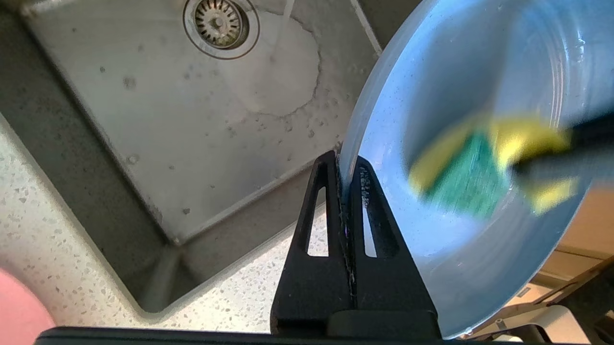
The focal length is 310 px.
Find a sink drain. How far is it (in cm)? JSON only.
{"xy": [220, 20], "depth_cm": 49.9}
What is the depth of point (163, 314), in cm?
26.0
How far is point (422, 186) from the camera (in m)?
0.182
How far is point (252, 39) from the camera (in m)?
0.513
